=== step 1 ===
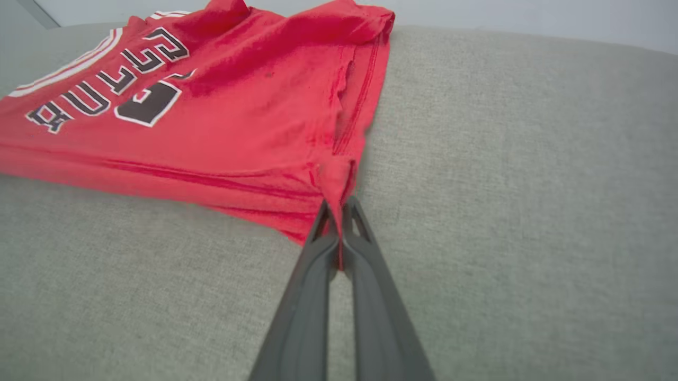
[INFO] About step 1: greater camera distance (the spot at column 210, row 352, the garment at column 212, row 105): the garment at column 212, row 105
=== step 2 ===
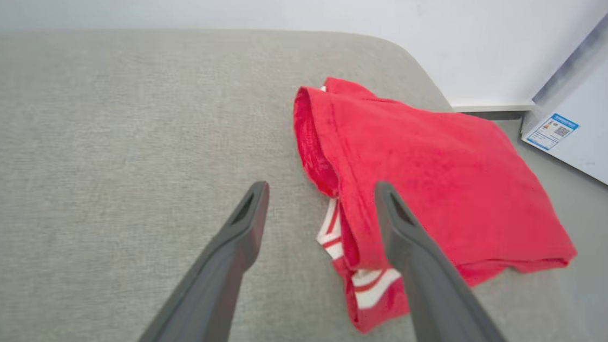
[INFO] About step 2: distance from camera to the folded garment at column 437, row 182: 183 millimetres
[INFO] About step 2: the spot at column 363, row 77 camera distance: 309 millimetres
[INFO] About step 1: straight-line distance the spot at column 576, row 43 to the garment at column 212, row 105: 357 millimetres
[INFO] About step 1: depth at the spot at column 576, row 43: 249 millimetres
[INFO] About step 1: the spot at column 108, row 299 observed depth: 167 millimetres
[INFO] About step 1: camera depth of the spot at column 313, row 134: 196 millimetres
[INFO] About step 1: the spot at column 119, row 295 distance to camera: 167 millimetres
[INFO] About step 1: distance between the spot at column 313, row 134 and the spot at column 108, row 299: 180 millimetres
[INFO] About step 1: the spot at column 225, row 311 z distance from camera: 154 millimetres
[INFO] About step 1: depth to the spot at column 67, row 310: 168 millimetres
